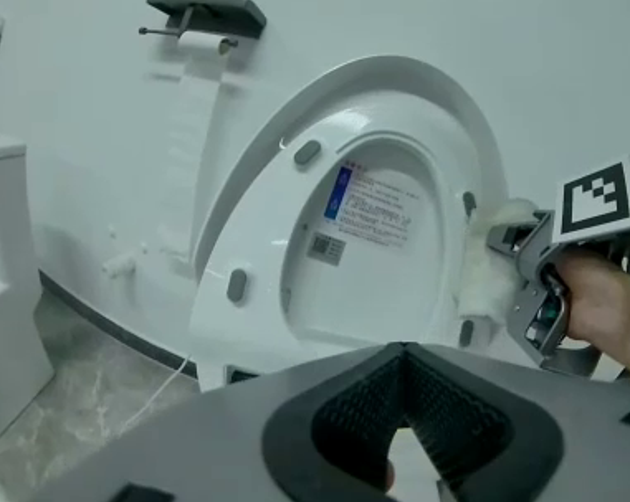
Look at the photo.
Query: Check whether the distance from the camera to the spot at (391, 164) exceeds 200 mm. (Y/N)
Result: Y.
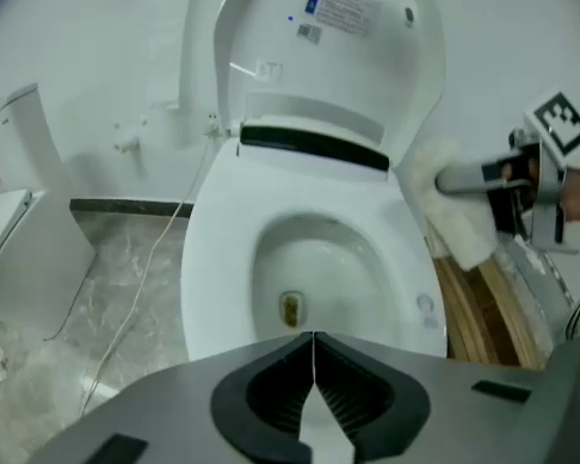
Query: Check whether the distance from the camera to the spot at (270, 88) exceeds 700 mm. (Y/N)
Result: N.
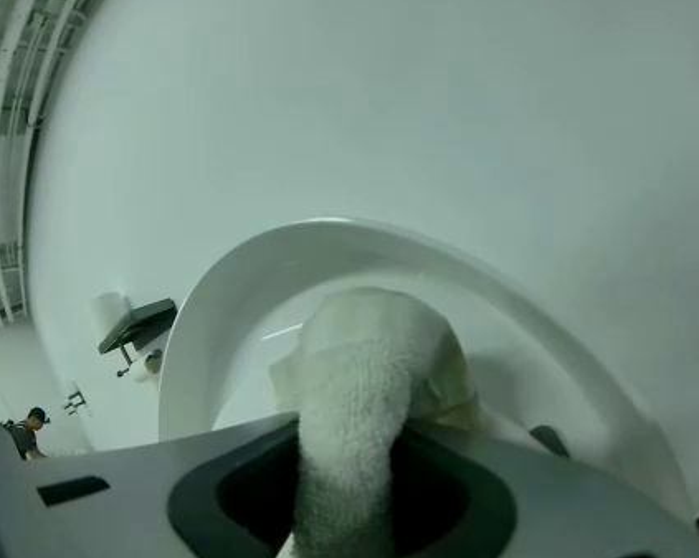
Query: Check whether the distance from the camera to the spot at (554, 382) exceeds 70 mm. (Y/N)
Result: Y.
